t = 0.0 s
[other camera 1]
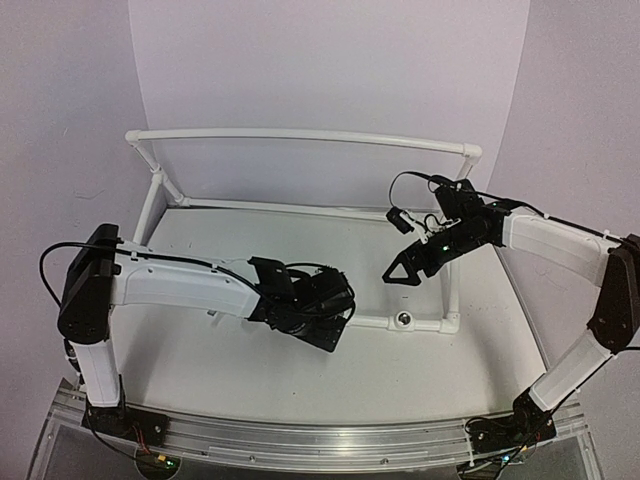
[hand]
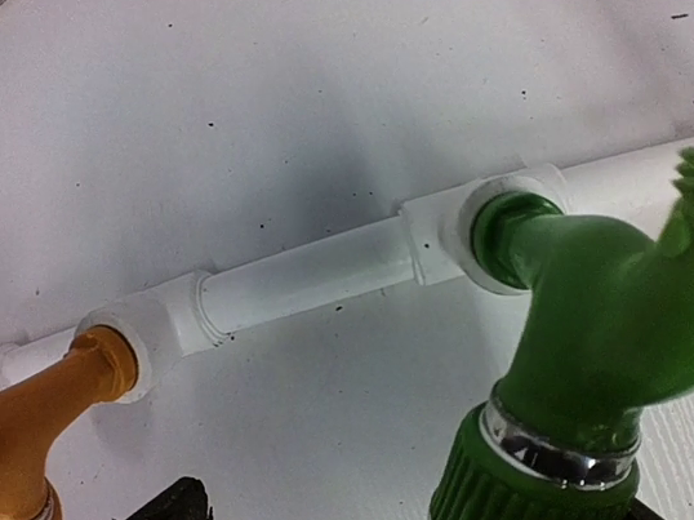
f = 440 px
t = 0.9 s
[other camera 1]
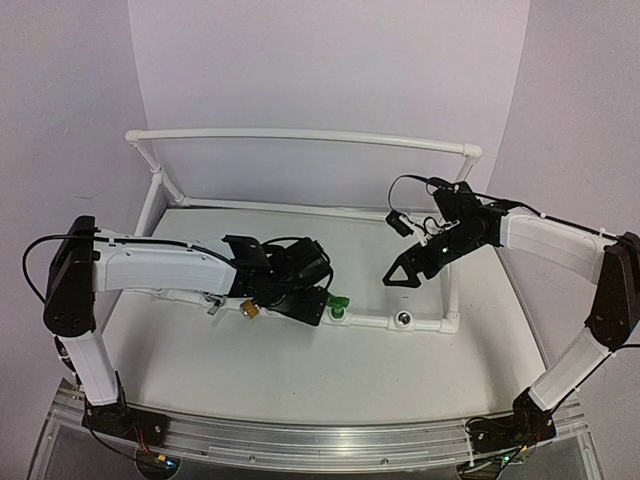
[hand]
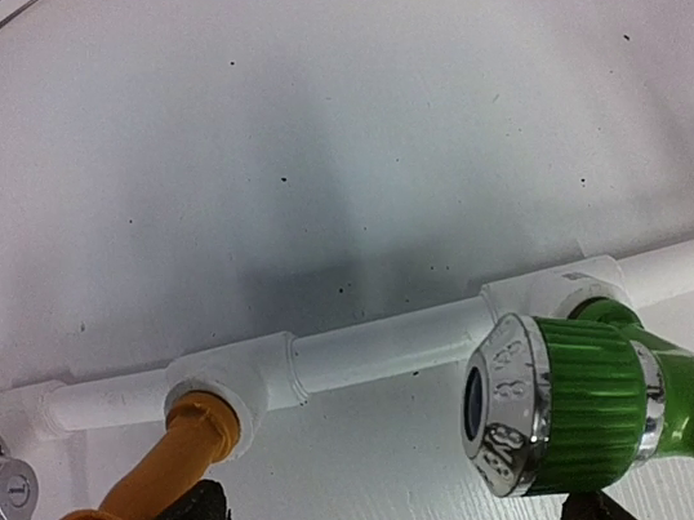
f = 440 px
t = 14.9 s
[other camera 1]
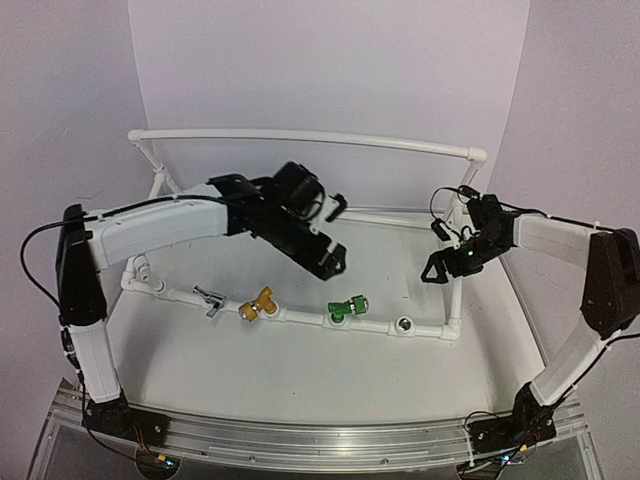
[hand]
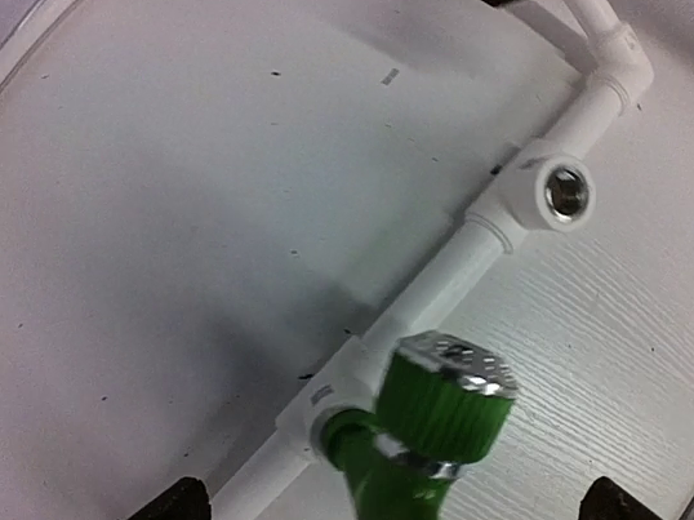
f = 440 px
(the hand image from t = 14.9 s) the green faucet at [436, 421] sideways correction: 9 mm right.
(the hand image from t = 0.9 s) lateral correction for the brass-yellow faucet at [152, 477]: 72 mm left.
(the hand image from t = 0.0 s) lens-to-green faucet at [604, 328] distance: 60 mm.
